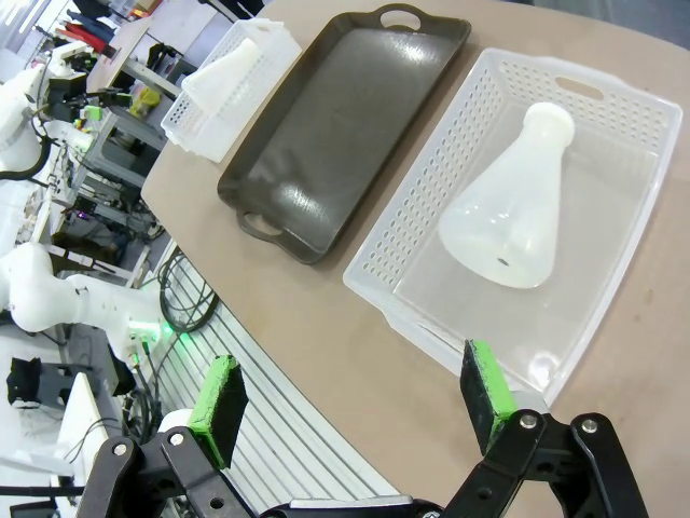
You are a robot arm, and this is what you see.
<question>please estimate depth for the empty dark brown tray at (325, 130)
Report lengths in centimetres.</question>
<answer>Around 54.4 cm.</answer>
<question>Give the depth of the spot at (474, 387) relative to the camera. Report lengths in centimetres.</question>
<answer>12.0 cm, roughly.</answer>
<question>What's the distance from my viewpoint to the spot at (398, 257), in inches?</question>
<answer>15.4 in or so.</answer>
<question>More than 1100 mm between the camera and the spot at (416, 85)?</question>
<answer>Nope.</answer>
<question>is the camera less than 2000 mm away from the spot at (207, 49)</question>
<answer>Nope.</answer>
